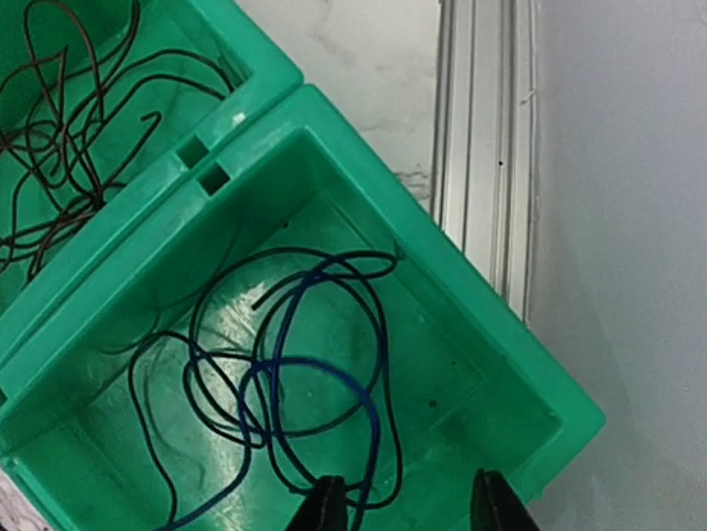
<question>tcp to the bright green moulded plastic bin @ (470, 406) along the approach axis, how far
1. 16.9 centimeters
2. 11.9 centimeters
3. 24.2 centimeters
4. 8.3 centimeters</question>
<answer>4.</answer>
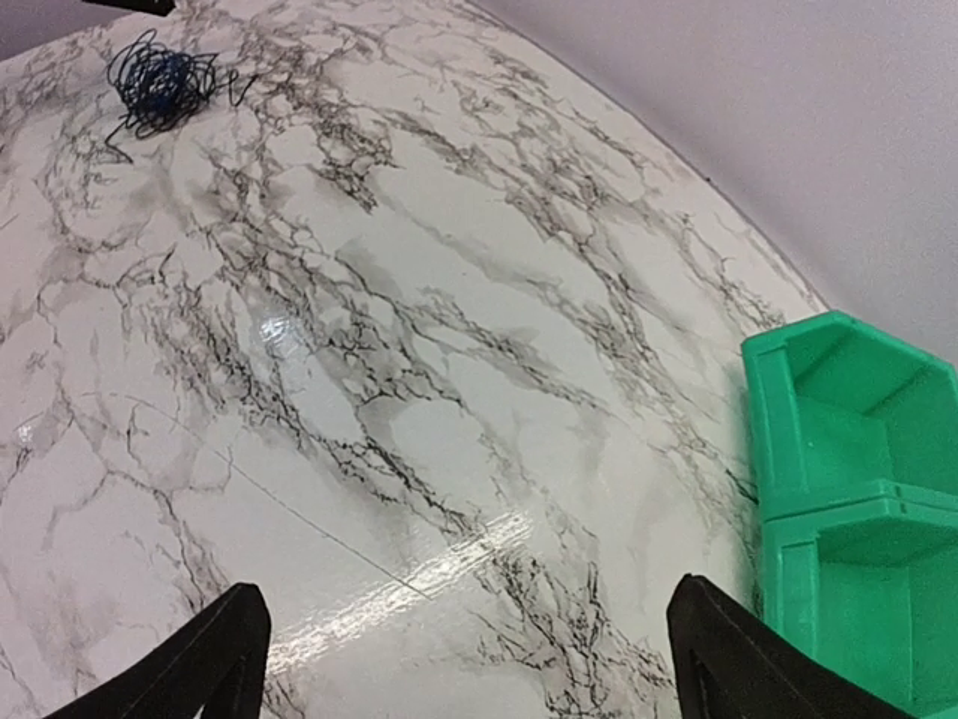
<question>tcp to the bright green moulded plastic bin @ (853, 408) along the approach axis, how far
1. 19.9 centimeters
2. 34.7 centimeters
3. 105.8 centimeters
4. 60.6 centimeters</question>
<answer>1.</answer>
